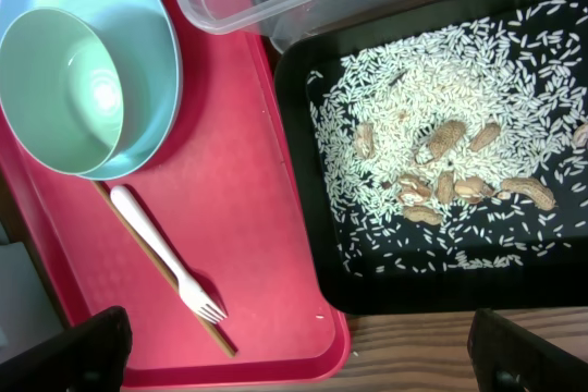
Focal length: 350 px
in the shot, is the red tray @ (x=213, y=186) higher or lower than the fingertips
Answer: higher
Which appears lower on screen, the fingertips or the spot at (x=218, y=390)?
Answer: the spot at (x=218, y=390)
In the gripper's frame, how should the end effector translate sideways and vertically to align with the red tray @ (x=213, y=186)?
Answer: 7.3 cm left, 4.6 cm down
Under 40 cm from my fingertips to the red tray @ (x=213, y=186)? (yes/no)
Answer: yes
